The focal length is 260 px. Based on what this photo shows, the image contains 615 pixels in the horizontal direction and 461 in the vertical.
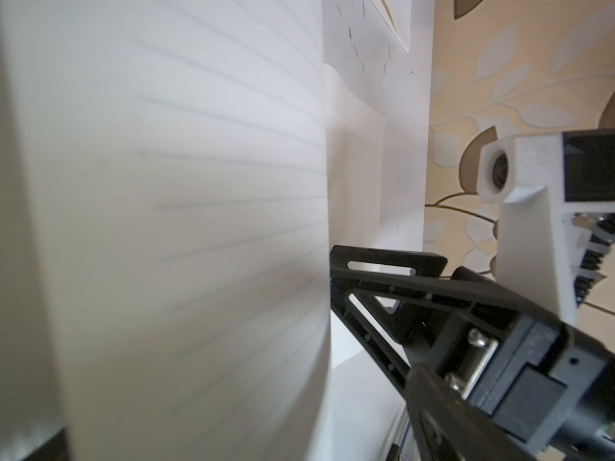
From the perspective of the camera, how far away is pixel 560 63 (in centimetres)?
43.2

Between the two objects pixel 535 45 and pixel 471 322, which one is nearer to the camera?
pixel 471 322

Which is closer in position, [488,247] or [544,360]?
[544,360]

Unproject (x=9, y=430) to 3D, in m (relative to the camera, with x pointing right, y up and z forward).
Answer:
(-0.080, -0.050, 0.061)

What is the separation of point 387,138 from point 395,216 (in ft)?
0.309

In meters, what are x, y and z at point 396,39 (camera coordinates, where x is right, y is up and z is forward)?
(0.096, 0.197, 0.292)

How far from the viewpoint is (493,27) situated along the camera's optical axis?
465 millimetres

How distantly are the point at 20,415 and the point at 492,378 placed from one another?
0.570 feet

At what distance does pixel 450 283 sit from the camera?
139mm

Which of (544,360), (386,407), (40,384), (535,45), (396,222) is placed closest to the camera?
(40,384)

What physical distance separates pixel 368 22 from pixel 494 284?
8.57 inches

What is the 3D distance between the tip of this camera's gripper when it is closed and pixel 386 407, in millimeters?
357

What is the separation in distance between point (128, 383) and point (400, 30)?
369 millimetres

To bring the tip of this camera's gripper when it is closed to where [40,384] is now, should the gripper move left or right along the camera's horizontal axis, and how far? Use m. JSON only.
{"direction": "left", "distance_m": 0.067}

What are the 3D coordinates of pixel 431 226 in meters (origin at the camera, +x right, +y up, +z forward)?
(0.252, 0.008, 0.560)

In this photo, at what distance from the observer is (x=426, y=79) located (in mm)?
429

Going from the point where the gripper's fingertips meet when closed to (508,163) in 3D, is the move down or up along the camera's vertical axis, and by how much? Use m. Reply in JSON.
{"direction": "up", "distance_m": 0.083}

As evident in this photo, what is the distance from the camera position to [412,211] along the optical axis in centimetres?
41.3

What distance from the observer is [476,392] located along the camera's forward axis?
0.413 ft

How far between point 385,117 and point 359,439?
1.086 feet

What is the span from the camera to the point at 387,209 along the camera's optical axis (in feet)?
1.015

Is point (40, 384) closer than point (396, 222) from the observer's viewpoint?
Yes

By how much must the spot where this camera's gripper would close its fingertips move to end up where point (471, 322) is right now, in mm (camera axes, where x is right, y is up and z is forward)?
(87, 9, 37)

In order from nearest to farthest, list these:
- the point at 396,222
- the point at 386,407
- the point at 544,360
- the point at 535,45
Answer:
1. the point at 544,360
2. the point at 396,222
3. the point at 386,407
4. the point at 535,45

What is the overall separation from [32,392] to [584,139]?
23.4 centimetres

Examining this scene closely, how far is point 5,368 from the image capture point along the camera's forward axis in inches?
2.36

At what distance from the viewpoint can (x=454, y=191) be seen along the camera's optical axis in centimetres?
53.0
